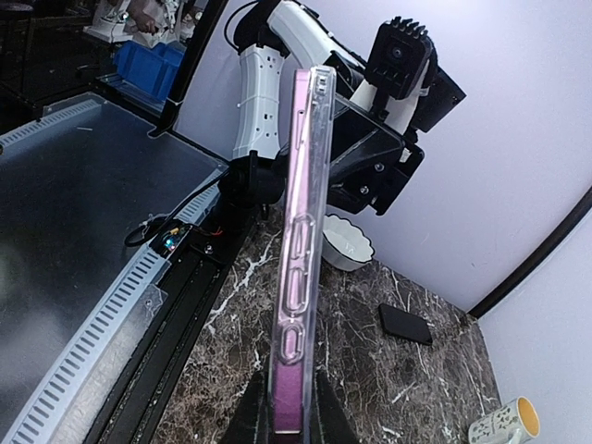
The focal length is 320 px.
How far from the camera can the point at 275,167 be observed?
1.521ft

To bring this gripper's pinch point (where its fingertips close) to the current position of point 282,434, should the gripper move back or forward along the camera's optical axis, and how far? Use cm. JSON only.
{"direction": "back", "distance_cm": 3.0}

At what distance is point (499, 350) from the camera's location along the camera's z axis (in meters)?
0.688

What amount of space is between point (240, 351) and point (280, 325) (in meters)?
0.346

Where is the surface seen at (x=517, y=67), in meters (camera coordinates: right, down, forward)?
(0.506, -0.341, 0.509)

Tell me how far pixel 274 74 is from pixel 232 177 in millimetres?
184

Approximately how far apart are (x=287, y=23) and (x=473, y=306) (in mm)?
912

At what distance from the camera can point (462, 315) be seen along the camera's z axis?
0.763 metres

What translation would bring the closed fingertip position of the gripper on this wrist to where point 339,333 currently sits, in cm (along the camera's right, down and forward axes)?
(8.7, 13.2, 40.5)

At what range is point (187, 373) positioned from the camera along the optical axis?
12.84 inches

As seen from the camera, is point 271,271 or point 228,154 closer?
point 271,271

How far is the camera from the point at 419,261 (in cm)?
79.0

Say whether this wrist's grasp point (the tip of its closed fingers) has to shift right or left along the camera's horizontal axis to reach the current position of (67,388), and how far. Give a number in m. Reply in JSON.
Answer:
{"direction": "left", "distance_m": 0.222}

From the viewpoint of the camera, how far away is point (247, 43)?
18.30 inches

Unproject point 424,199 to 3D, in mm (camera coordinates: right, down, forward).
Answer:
(326, -55, 705)

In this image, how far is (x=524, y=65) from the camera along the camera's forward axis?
19.79 inches

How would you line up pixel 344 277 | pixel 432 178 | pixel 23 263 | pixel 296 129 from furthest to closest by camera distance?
pixel 432 178 → pixel 344 277 → pixel 23 263 → pixel 296 129

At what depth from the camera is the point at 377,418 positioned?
39.8cm

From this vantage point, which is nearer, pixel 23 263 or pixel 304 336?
pixel 304 336

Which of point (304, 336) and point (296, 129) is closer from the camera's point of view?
point (304, 336)

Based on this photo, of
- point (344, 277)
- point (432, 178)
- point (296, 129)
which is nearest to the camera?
point (296, 129)

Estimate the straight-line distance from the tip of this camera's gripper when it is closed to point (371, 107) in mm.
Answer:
206

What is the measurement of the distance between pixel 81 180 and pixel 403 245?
72.8 centimetres

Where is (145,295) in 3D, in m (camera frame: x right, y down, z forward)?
(-0.180, 0.093, 0.370)

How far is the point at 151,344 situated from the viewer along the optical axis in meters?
0.329

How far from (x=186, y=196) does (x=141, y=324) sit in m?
0.275

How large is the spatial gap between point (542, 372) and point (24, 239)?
103.2cm
